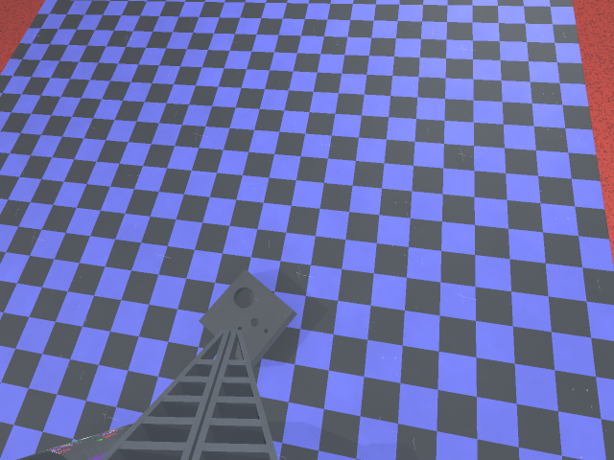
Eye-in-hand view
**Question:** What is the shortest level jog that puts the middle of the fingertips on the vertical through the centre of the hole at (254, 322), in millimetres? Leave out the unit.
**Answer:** 59

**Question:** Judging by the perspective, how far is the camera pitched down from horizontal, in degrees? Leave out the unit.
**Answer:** 68

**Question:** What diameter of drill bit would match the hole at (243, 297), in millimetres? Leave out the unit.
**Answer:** 24

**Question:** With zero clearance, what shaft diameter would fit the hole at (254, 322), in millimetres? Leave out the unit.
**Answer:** 10

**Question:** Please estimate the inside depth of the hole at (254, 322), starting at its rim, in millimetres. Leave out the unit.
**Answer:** 5

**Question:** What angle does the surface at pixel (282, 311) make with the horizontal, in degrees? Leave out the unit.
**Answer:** 0

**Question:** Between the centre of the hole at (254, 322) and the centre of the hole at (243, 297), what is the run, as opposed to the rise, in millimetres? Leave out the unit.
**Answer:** 31

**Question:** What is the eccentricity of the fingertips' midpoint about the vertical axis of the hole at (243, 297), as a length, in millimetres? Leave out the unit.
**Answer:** 86

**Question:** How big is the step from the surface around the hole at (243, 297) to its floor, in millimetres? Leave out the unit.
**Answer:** 12

